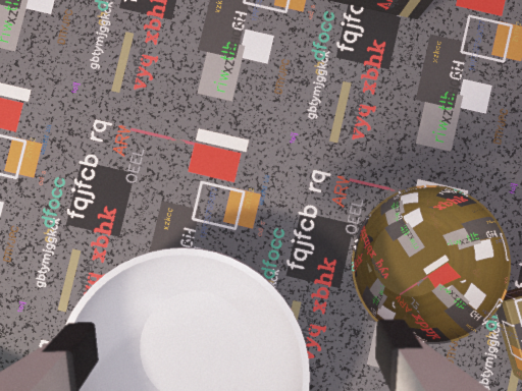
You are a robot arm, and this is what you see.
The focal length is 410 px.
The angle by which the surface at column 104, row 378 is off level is 49°.
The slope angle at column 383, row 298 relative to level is 50°.
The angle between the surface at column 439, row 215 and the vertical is 40°.
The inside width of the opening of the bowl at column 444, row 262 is 9.2cm.
